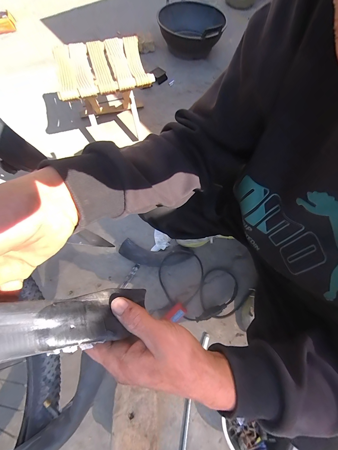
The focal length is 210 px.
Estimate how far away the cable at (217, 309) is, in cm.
68.0
